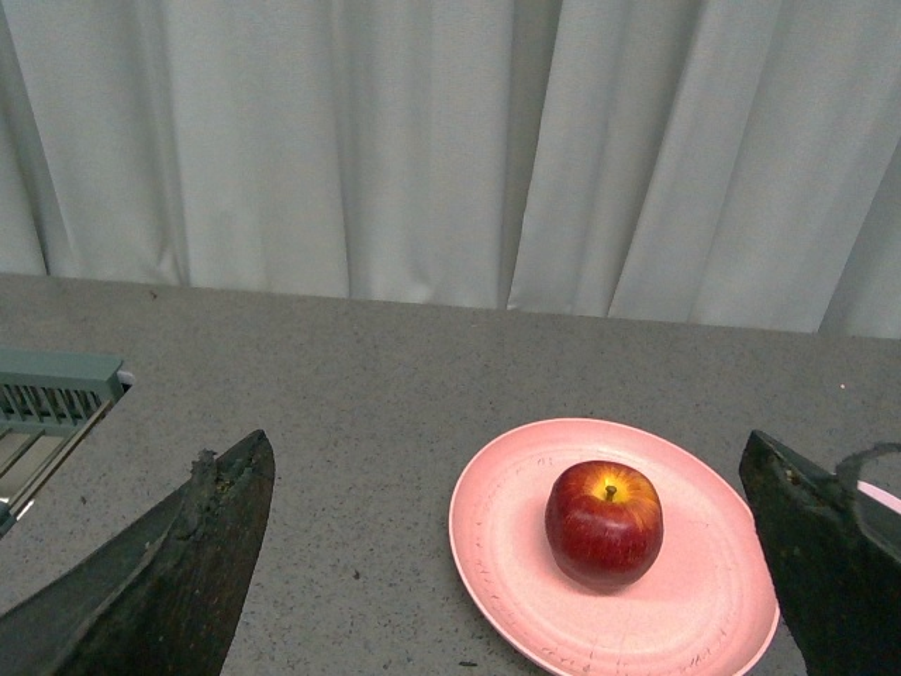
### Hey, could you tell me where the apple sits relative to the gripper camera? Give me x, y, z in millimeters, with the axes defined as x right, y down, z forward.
(96, 105, 354)

